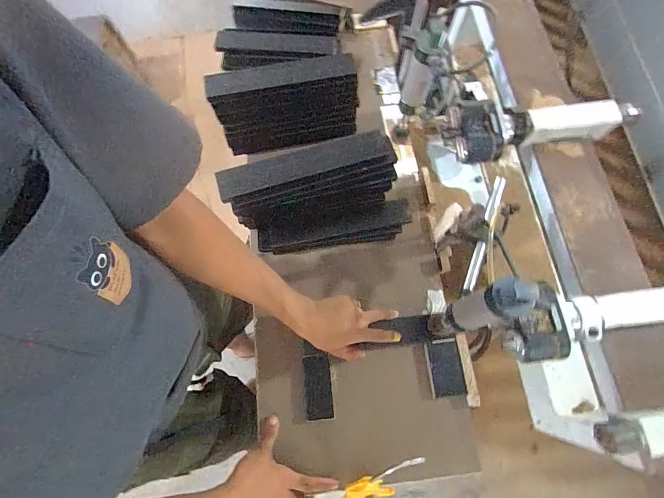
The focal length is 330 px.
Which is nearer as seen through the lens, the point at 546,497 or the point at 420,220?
the point at 420,220

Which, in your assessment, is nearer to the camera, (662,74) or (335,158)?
(335,158)

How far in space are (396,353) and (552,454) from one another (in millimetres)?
1108

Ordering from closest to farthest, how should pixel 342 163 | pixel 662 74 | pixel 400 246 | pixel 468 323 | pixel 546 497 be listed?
pixel 468 323 < pixel 342 163 < pixel 400 246 < pixel 546 497 < pixel 662 74

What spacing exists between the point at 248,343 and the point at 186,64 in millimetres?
1551

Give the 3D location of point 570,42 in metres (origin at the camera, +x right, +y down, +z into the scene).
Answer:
(1.153, -0.998, 1.615)

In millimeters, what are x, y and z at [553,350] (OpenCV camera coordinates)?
(395, 182, 597)

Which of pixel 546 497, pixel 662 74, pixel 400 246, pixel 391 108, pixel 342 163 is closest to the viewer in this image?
pixel 342 163

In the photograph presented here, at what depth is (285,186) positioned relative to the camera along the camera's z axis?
543mm

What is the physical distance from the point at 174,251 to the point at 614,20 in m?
2.006

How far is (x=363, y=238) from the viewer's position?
685 millimetres

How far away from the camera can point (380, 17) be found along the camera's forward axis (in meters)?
0.854

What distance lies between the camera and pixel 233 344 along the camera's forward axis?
1.395 metres

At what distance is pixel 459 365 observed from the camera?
0.605 metres

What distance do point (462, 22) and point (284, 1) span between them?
1.854 ft

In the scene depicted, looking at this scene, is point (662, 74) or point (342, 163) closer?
point (342, 163)

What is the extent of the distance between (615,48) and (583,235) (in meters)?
1.418

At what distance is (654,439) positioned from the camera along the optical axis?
54.8 centimetres

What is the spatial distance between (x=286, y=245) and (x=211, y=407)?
328 millimetres

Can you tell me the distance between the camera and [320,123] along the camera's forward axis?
27.61 inches

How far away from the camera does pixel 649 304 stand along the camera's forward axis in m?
0.618

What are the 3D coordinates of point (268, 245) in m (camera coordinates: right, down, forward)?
(-0.123, -0.006, 0.650)

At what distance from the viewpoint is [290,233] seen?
2.085 ft
